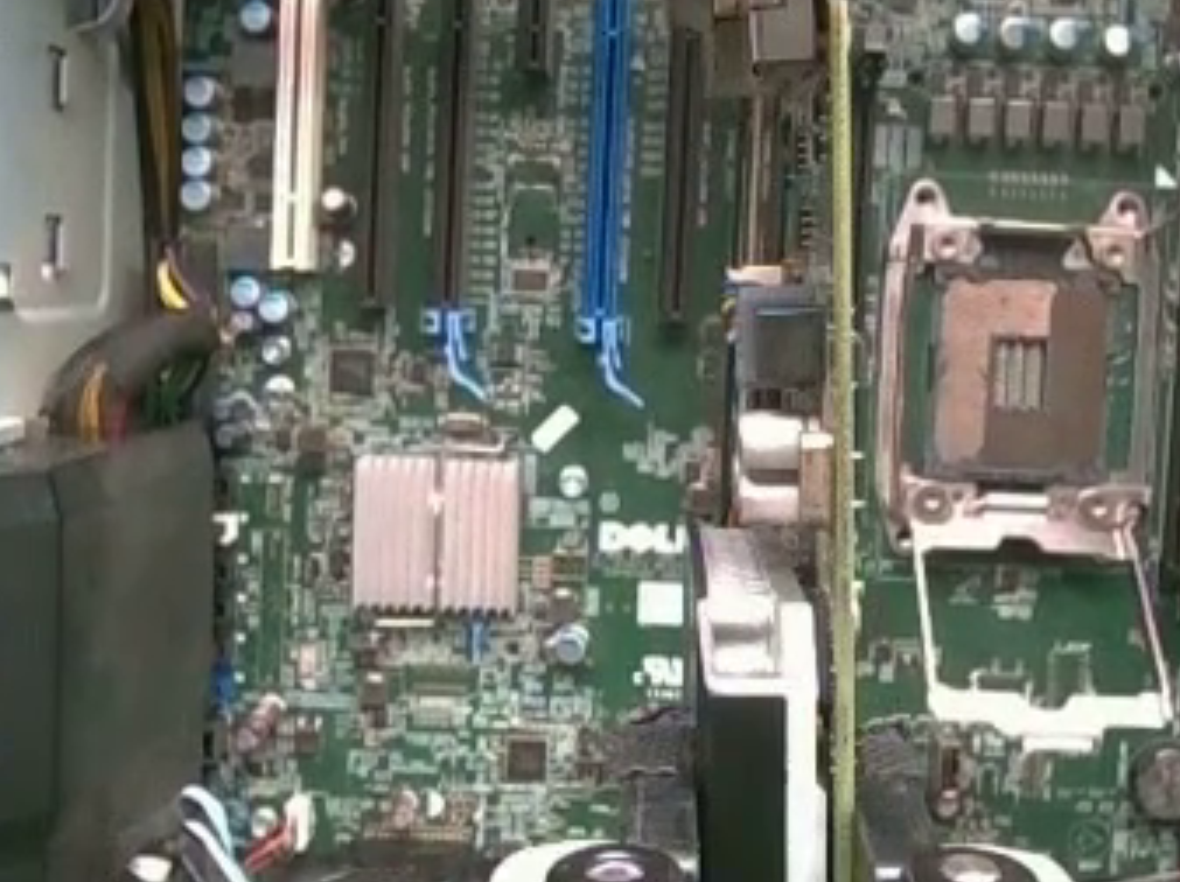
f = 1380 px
To set a sponge in the opposite half of the image from the CPU socket, should the robot put it in the right or left half?

left

Would the CPU socket appear on the left or right if this photo were shown unmirrored?

right

